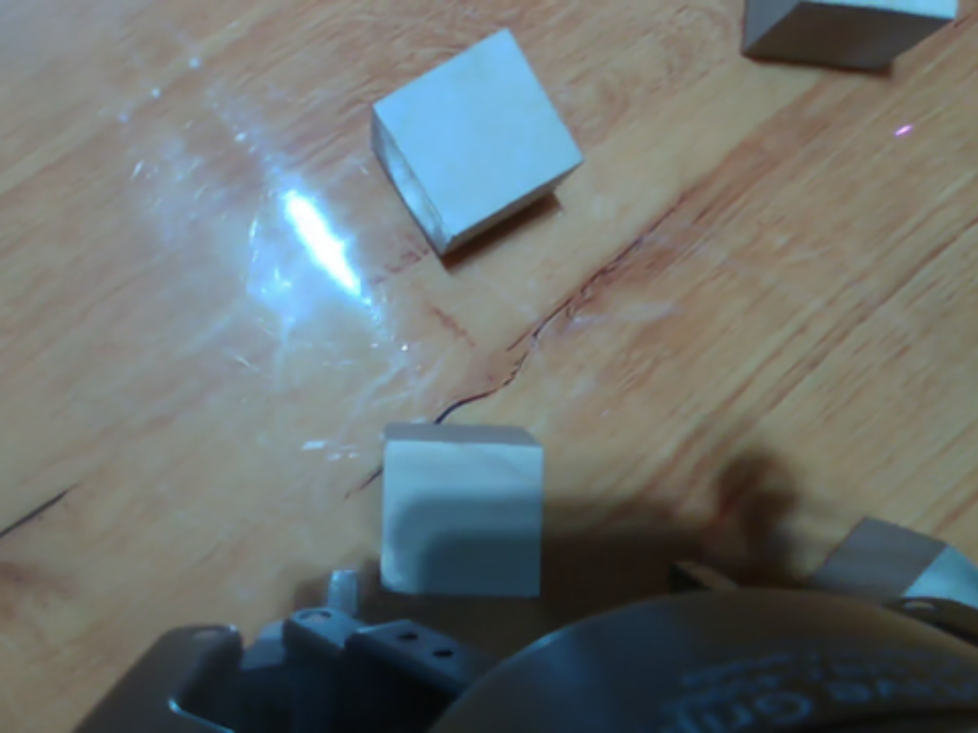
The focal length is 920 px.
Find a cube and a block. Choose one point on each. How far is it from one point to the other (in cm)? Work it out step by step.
Cube: pixel (854, 33), depth ~ 31.0 cm
Block: pixel (473, 143), depth ~ 28.6 cm
Difference across the image ~ 13.7 cm
Depth difference = 31.0 - 28.6 = 2.4 cm
Total distance = sqrt(difference across the image**2 + depth difference**2) = sqrt(13.7**2 + 2.4**2) = 13.9 cm
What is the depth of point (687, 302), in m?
0.337
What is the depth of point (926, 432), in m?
0.336
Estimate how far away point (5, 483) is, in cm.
33.7
